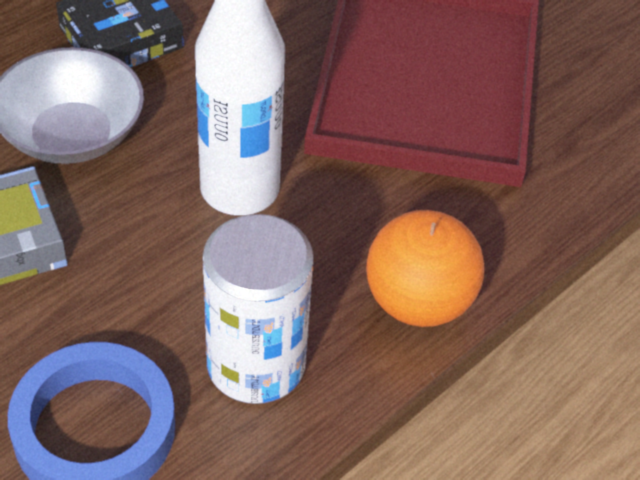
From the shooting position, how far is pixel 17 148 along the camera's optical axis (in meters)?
0.909

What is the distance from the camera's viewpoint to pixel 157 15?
3.304ft

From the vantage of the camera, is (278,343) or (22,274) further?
(22,274)

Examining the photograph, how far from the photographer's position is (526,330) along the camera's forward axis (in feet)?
5.401

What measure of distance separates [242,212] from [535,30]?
0.311 meters

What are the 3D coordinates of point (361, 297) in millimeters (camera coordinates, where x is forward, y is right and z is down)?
(870, 29, 41)

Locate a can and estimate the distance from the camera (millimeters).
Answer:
[257, 307], 723 millimeters

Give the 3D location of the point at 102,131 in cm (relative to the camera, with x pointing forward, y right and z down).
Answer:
(95.4, -16.9, -8.4)

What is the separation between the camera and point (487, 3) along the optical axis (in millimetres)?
1065

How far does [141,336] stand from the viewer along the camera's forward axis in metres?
0.840

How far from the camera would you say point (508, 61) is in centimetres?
103.0

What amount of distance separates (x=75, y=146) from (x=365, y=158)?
0.223 metres

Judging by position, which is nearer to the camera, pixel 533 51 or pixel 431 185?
pixel 431 185

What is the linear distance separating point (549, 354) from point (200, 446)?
918 millimetres

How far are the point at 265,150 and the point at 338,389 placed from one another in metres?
0.177

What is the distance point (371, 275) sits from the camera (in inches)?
32.64

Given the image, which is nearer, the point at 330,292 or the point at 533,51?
the point at 330,292

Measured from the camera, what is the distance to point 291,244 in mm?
740

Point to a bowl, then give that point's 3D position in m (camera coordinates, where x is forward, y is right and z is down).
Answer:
[68, 104], at (0.971, -0.199, -0.107)
